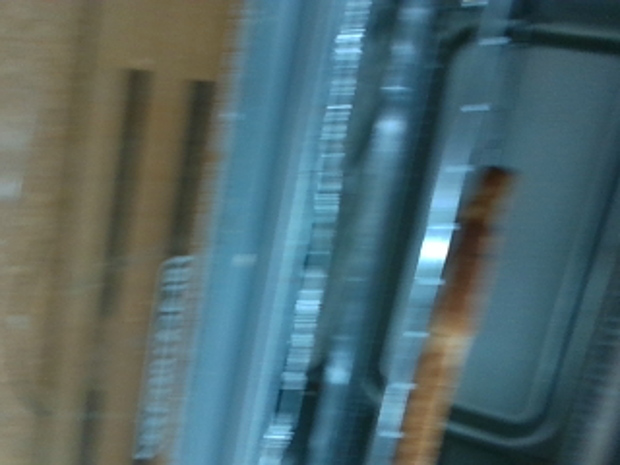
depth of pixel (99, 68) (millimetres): 198
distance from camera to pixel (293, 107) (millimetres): 187
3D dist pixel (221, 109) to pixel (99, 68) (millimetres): 50
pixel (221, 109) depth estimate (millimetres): 180
